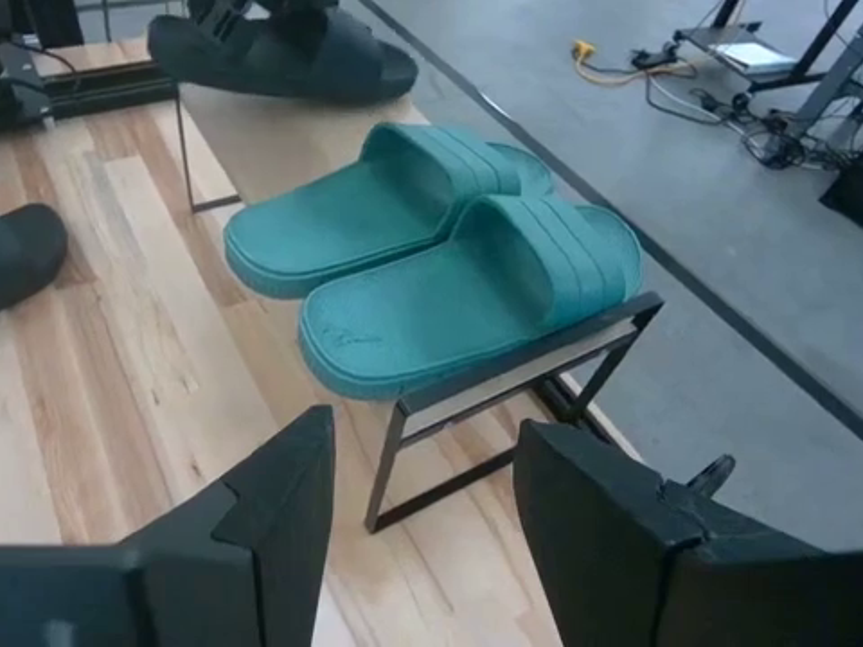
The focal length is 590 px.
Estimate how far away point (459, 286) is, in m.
0.378
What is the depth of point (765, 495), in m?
1.460
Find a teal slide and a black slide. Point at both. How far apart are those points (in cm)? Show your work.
Teal slide: pixel (373, 212), depth: about 41.4 cm
Black slide: pixel (304, 54), depth: about 48.5 cm
Offset across the image: about 15.7 cm
Depth offset = 48.5 - 41.4 = 7.1 cm
Distance = sqrt(offset across the image^2 + depth offset^2) = sqrt(15.7^2 + 7.1^2) = 17.2 cm
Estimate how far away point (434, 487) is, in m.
0.472
